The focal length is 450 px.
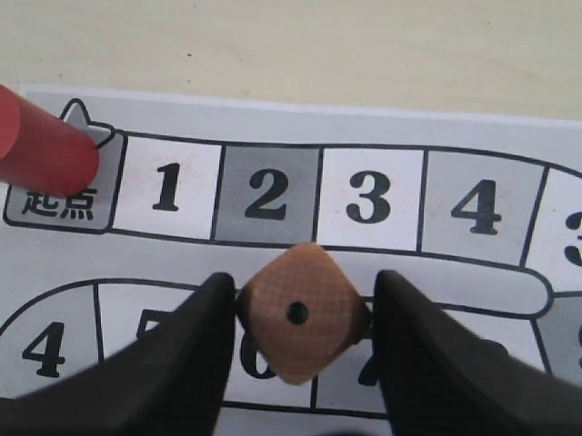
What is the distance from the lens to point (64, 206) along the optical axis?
0.692 feet

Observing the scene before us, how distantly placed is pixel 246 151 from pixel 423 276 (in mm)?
96

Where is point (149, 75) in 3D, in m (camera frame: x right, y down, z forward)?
(-0.068, -0.060, 0.219)

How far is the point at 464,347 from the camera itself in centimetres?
7.9

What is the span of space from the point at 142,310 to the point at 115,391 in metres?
0.146

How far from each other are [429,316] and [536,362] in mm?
123

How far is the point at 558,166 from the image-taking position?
0.640 ft

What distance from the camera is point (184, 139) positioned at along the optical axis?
212 mm

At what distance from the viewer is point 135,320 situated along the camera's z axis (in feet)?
0.652

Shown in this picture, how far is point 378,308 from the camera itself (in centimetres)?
10.9

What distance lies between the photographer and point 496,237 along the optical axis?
7.55 inches

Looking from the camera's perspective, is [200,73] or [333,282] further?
[200,73]

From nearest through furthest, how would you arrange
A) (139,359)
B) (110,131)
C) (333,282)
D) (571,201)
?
(139,359) < (333,282) < (571,201) < (110,131)

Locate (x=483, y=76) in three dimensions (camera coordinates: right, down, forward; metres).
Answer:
(0.088, -0.056, 0.205)

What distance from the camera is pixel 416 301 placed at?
0.098m

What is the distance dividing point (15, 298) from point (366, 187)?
0.545 feet

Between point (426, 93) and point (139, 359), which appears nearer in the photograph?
point (139, 359)

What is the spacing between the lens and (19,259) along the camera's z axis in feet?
0.682

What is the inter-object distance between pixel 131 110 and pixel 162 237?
64 millimetres

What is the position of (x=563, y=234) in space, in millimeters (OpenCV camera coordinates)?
(115, 14, 190)

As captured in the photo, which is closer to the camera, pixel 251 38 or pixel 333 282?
pixel 333 282

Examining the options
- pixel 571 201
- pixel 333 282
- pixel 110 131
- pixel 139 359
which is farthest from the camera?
pixel 110 131

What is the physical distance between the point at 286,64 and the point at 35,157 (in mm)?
115
